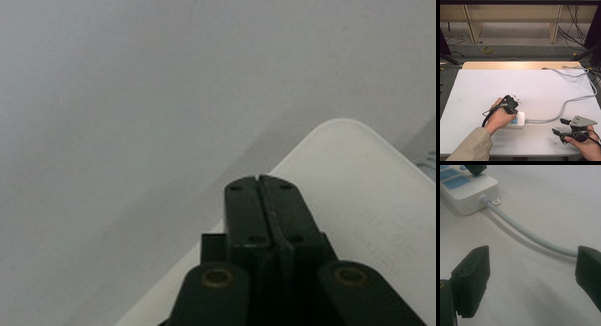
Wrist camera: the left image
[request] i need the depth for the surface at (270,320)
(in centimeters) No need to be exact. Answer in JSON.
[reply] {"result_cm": 8}
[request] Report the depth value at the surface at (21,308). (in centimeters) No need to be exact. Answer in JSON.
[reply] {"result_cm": 14}
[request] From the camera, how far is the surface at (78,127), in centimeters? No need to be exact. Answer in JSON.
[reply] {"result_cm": 16}
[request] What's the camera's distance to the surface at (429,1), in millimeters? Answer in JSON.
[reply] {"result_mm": 163}
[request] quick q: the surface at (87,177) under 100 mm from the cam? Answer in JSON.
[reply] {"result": false}
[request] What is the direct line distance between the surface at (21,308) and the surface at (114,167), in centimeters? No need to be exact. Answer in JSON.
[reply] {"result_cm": 6}
